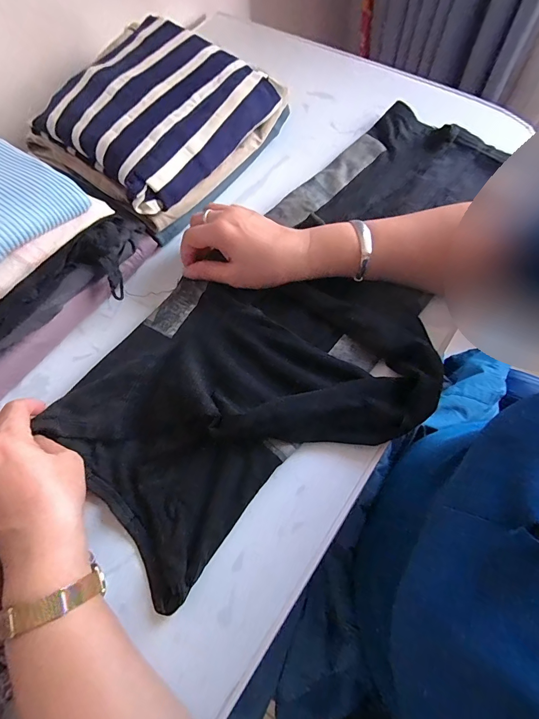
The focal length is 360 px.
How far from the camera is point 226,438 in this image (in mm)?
311

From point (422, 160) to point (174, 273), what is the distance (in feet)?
1.105

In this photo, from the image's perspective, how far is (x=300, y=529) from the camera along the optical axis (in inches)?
11.89

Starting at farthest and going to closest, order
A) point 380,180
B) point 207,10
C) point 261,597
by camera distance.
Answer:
1. point 207,10
2. point 380,180
3. point 261,597

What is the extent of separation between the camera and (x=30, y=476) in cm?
25.3

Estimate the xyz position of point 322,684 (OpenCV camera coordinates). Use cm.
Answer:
(6.0, 36.3, 40.8)

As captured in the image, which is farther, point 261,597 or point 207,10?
point 207,10

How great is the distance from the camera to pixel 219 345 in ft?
1.154

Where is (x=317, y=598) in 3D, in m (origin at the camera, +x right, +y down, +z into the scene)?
(0.054, 0.266, 0.405)

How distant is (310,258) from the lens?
34.5 centimetres

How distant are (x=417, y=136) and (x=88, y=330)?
46.9 cm

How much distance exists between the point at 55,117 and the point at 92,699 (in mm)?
506

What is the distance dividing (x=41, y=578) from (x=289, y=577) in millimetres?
174

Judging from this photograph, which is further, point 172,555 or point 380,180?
point 380,180

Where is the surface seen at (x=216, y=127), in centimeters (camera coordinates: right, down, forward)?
(-5.7, -24.9, 39.2)

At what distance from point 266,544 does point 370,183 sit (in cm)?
41.1

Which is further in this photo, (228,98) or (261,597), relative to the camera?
(228,98)

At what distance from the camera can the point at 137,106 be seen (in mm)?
386

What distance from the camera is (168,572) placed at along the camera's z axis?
0.920ft

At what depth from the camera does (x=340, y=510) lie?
308mm

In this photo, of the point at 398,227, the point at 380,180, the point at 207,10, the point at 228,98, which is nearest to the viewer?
the point at 398,227

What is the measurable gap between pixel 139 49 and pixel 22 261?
310 mm

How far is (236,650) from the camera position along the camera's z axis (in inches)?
10.47
